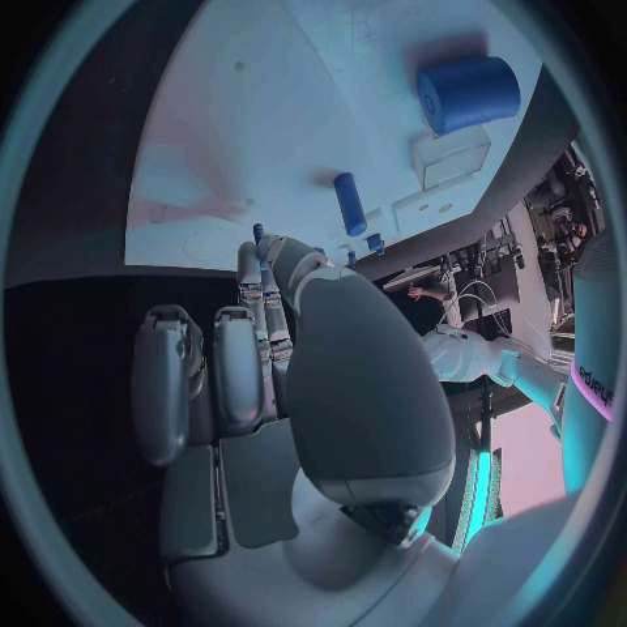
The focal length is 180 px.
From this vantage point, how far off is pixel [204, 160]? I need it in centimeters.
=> 7.7 cm
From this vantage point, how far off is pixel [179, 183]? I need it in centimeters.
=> 8.3 cm
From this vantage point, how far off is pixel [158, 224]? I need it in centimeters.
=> 11.7 cm
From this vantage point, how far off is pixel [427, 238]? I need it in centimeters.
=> 35.6 cm
